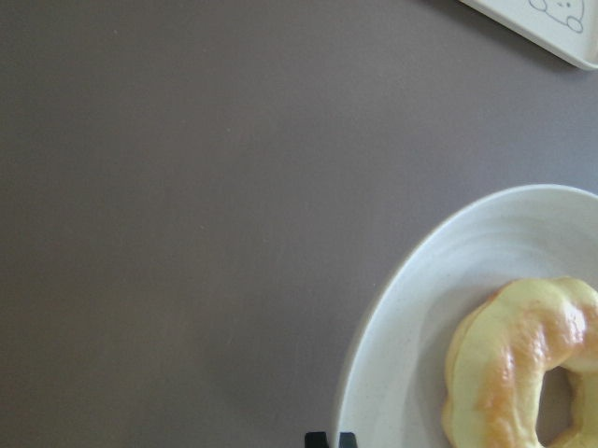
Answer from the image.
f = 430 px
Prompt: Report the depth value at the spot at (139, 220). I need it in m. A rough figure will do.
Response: It's 0.23 m away.

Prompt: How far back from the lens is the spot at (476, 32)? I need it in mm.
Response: Looks like 320 mm.

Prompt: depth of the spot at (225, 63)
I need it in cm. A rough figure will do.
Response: Its depth is about 25 cm.

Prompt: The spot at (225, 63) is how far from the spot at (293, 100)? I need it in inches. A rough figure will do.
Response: Around 2 in.

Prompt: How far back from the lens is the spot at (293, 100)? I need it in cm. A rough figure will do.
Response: 27 cm.

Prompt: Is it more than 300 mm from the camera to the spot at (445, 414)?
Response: no

